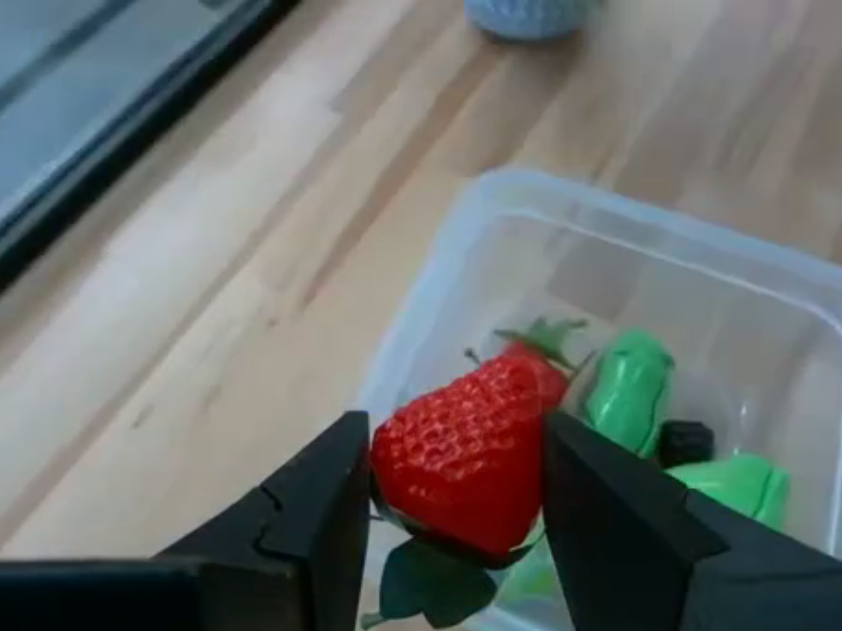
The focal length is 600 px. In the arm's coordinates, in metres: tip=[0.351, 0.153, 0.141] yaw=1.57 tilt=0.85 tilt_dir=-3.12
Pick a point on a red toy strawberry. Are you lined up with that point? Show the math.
Red toy strawberry: at (465, 454)
Where the gripper would land, going straight down: (465, 443)
Gap right in the image ≈ -0.001 m
Gap up in the image ≈ -0.006 m
Image right, in the arm's axes = (cos(yaw), sin(yaw)) = (cos(1.57), sin(1.57)) = (0.001, 1.000)
Image up, in the arm's axes = (-sin(yaw), cos(yaw)) = (-1.000, 0.001)
Move = gap right · image right + gap up · image up = -0.001 · (0.001, 1.000) + (-0.006) · (-1.000, 0.001) = (0.006, -0.001) m
New position = tip + move = (0.351, 0.153) + (0.006, -0.001) = (0.357, 0.152) m
Distance to move = √(0.006² + (-0.001)²) = 0.006 m
Lined up (within 0.02 m)? 0.006 < 0.02, so yes
